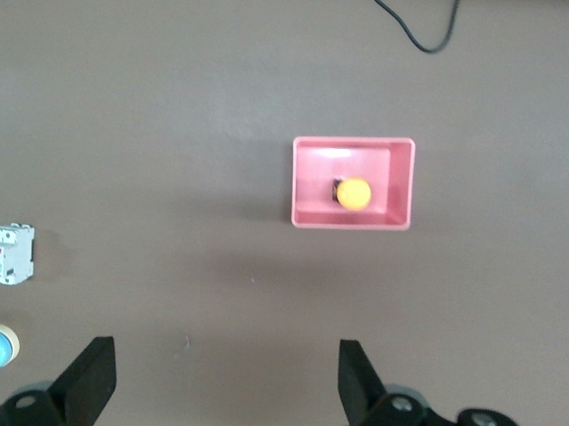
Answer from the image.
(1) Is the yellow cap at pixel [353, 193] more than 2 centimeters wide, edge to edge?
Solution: yes
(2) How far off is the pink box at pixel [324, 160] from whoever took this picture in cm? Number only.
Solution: 52.9
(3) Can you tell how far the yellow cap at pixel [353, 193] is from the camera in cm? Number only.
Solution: 44.8
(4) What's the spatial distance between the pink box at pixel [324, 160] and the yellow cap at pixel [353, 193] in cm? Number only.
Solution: 9.7
